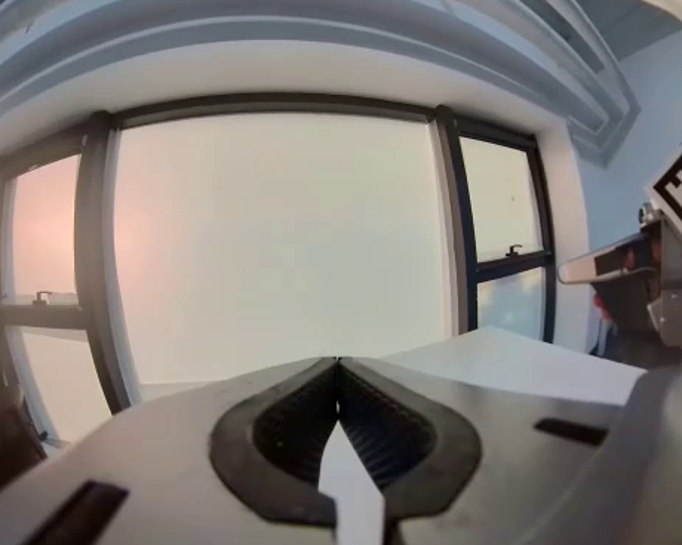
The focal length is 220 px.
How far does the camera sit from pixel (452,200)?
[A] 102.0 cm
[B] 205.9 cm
[A]
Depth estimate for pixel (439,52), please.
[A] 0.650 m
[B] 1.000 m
[A]
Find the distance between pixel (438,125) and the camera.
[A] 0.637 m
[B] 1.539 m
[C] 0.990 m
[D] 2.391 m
[C]
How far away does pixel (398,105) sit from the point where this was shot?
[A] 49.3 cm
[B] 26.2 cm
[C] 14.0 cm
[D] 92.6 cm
[D]
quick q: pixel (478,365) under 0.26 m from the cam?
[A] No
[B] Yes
[A]
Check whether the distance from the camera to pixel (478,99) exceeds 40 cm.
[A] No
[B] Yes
[B]
